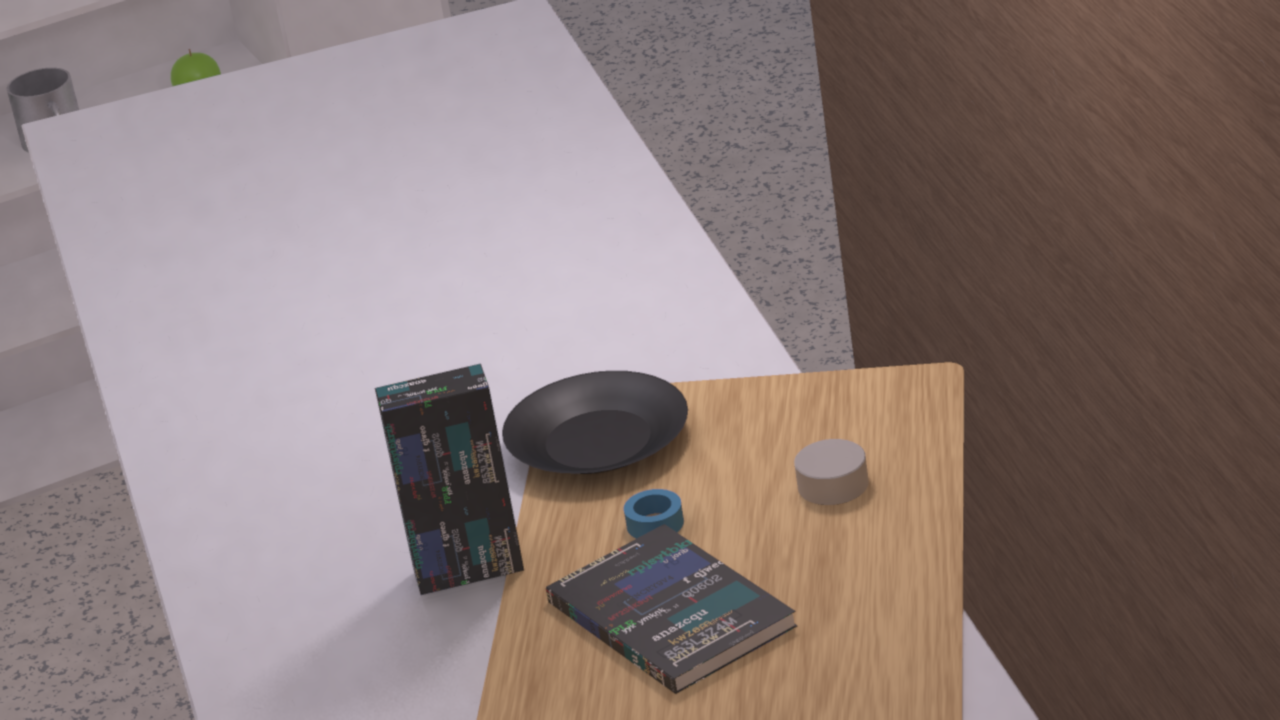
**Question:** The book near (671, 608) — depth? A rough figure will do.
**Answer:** That's 256 centimeters.

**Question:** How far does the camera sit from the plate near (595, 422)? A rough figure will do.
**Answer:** Around 283 centimeters.

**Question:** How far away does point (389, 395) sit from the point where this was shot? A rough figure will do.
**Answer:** Close to 258 centimeters.

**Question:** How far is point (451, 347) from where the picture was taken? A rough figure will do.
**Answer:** Looks like 299 centimeters.

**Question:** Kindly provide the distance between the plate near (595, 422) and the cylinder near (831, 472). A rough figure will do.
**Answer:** It comes to 26 centimeters.

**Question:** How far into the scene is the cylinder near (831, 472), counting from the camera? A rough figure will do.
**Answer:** About 267 centimeters from the camera.

